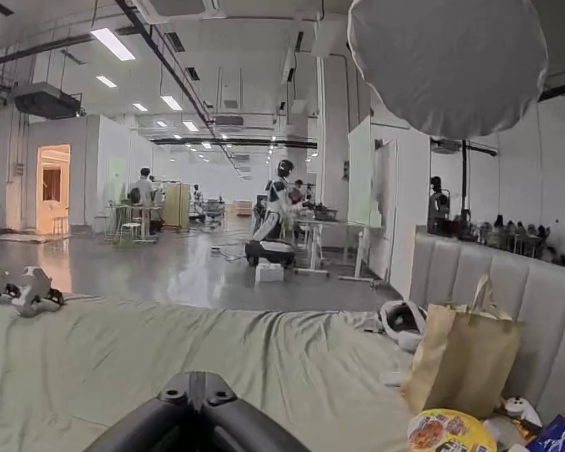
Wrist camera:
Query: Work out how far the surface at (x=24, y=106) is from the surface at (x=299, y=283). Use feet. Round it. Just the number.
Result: 23
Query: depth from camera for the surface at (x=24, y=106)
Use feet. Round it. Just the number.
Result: 17
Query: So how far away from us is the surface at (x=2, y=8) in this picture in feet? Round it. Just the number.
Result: 12
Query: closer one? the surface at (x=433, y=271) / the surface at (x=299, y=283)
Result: surface at (x=433, y=271)
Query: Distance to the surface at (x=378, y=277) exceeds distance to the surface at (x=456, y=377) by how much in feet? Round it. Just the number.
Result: 12
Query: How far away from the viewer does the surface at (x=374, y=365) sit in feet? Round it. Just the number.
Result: 3
